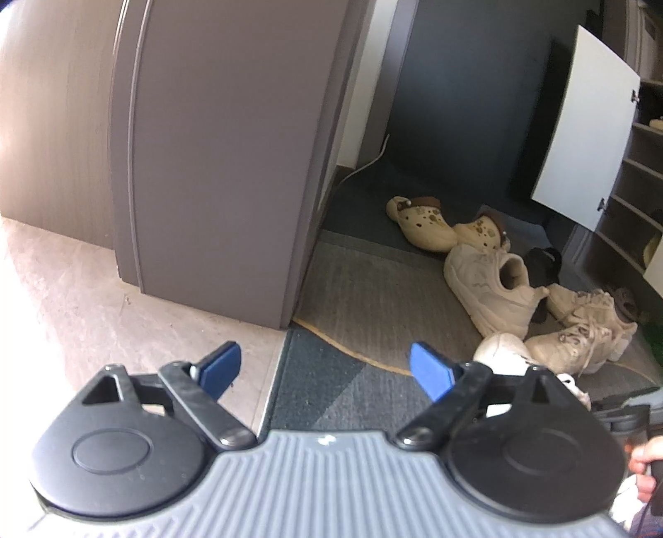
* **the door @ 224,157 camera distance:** 29.3cm
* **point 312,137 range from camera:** 27.5cm
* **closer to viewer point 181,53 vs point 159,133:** Point 181,53
